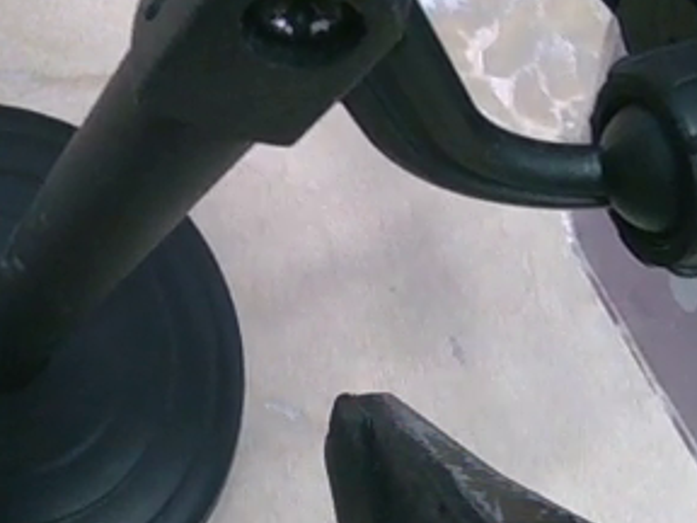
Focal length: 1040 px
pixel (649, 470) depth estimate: 0.290 metres
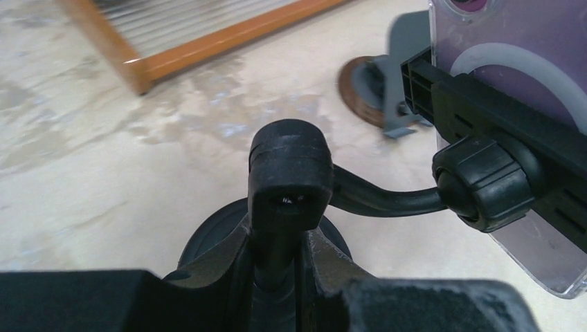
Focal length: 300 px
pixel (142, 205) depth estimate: 0.202 metres
